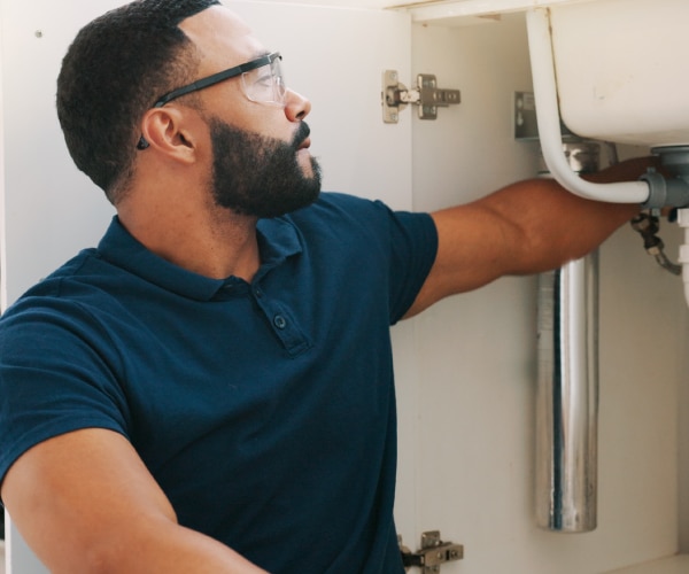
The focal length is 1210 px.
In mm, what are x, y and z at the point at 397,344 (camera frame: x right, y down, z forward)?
(67, 73, 1513)

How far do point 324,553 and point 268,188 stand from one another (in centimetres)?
39

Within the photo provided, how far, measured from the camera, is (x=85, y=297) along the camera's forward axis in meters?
1.16

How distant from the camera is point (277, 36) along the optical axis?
54.0 inches

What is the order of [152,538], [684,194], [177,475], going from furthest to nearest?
[684,194] → [177,475] → [152,538]

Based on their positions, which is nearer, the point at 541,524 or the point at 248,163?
the point at 248,163

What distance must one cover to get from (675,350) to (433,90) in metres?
0.64

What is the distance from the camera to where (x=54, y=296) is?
1.16 metres

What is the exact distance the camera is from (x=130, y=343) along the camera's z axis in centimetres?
115

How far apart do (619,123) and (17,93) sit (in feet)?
2.09

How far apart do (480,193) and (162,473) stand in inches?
24.6

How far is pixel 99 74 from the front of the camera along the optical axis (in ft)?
3.99

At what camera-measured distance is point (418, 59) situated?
1509 millimetres

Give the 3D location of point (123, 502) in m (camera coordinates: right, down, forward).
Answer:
(-0.18, 0.18, 1.00)

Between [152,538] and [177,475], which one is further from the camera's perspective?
[177,475]

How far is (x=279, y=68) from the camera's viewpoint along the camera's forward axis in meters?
1.29

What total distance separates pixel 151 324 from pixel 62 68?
28 centimetres

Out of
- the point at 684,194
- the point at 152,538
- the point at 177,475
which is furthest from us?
the point at 684,194

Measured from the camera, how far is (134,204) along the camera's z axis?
1.26 metres

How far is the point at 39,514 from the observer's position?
3.36 ft

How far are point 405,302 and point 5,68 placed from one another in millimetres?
522

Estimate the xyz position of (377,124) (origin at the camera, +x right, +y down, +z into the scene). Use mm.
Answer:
(40, -197, 1462)

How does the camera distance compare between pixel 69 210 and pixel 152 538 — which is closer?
pixel 152 538
